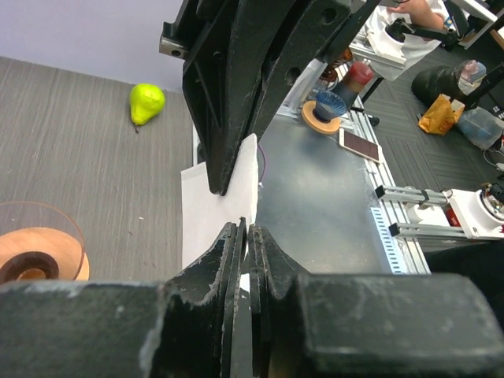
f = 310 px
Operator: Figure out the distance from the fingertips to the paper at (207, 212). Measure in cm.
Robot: 6.1 centimetres
